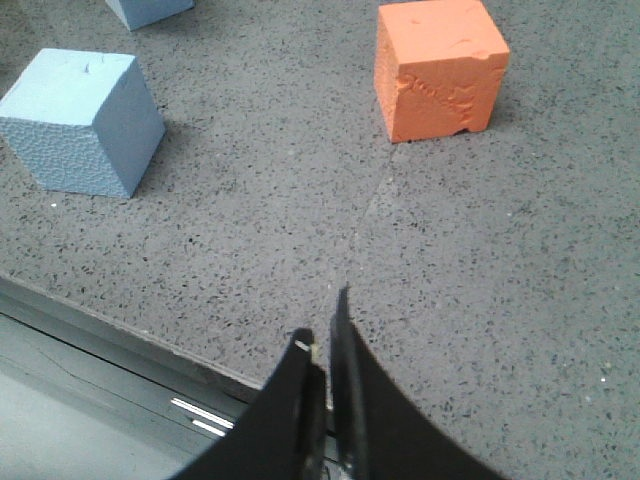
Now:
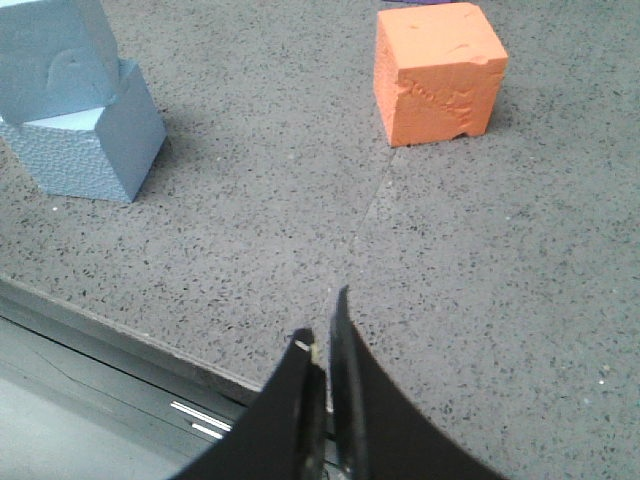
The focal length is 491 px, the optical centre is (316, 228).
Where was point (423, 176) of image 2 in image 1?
[424, 172]
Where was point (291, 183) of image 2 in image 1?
[291, 179]
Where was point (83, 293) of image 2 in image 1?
[82, 290]
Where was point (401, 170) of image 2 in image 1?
[402, 166]
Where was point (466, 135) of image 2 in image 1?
[467, 131]
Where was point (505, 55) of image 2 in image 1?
[507, 50]
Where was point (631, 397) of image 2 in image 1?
[633, 395]
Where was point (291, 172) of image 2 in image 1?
[291, 168]
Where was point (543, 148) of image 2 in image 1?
[545, 144]
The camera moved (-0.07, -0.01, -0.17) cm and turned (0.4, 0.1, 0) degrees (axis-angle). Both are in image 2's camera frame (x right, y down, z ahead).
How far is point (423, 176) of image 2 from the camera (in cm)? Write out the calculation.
Match in image 1: (424, 172)
Lens distortion: small
With the camera's turn undone = (424, 172) rotated by (-0.4, -0.1, 0) degrees = (423, 175)
Parallax in y = 175 − 176 = -1 px, too small to triangulate
Depth by eye ≈ 30.5 cm
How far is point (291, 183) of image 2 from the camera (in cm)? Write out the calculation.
Match in image 1: (291, 179)
Lens distortion: small
With the camera's turn undone = (291, 179) rotated by (-0.4, -0.1, 0) degrees = (290, 182)
Parallax in x = 290 − 291 = -1 px, too small to triangulate
Depth by eye ≈ 30.7 cm
